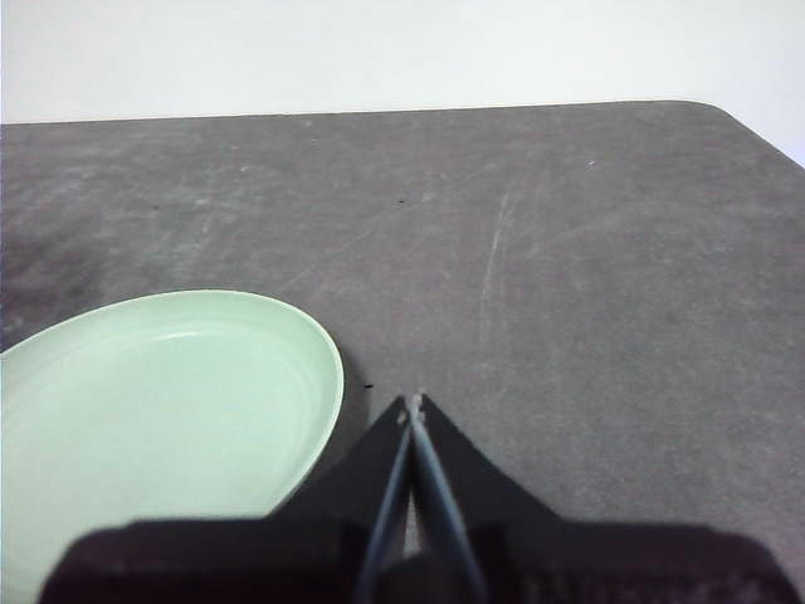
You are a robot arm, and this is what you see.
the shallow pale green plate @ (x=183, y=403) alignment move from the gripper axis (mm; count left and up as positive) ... (121, -88)
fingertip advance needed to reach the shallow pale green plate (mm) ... 147
